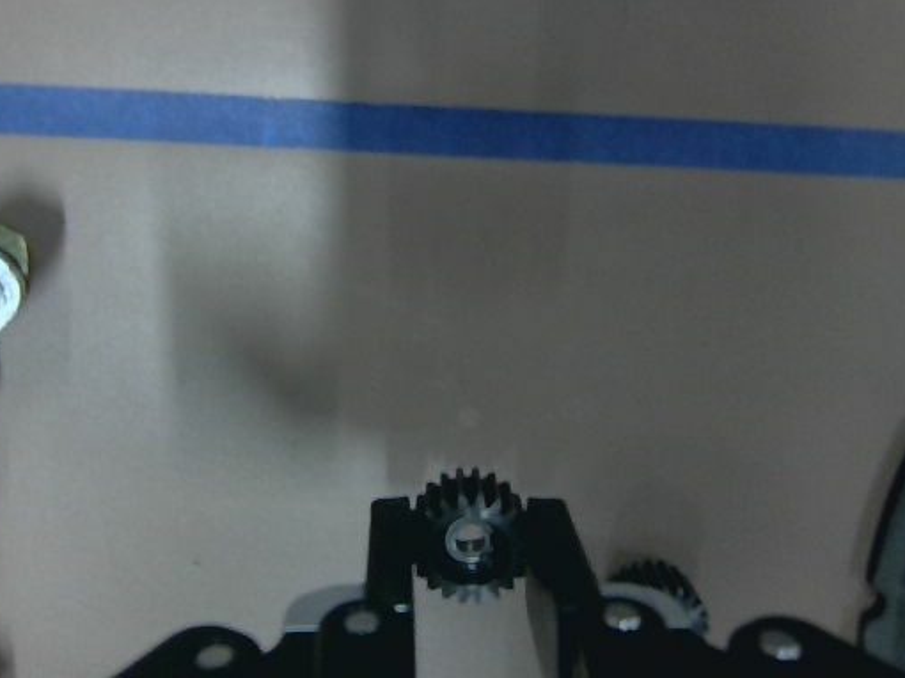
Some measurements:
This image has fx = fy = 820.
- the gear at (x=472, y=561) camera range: 14 cm
